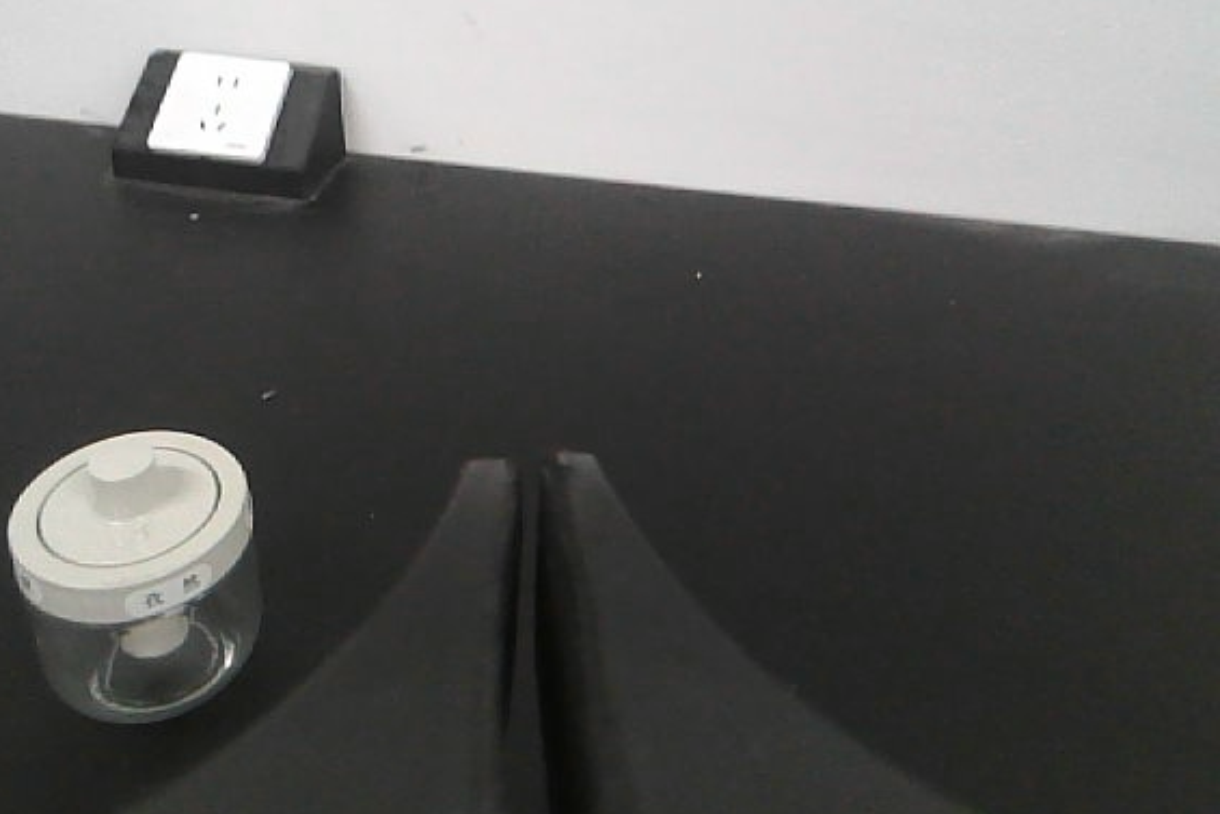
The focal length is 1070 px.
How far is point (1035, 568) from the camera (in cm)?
48.9
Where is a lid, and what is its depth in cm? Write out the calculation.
Location: (132, 525)
Edges: (111, 439), (150, 616)
Size in pixels = √((150 − 111)² + (616 − 439)²) = 181 px
Physical size ≈ 6.3 cm
Depth = focal length × physical size ÷ size in pixels = 1070 × 6.3 ÷ 181 = 37.2 cm
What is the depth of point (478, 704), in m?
0.072
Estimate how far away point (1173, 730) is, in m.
0.418
